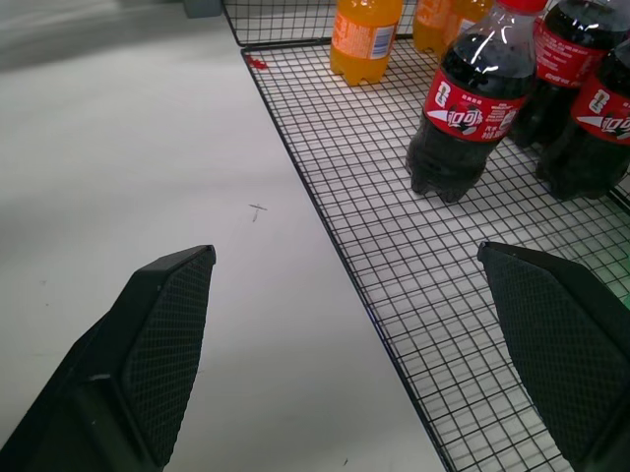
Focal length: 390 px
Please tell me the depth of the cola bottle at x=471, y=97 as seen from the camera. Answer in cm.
24.3 cm
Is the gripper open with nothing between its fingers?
Yes, the gripper's fingers are apart and hold nothing.
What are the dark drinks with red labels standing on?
They are standing on a black wire mesh.
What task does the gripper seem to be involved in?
It seems to be picking up or placing drinks.
